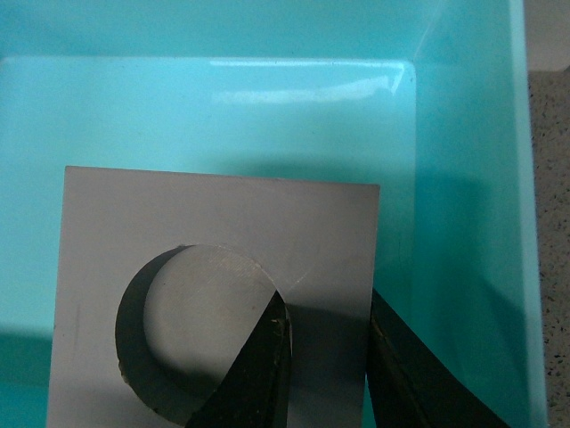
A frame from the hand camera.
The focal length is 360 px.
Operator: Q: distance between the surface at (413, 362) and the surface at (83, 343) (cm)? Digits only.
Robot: 8.6
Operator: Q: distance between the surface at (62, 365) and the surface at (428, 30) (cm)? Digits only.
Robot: 22.2
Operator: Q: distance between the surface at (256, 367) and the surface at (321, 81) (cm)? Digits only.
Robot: 19.5
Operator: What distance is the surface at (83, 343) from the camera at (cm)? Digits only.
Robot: 9.7
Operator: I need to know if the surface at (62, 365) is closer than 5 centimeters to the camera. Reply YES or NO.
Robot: NO.
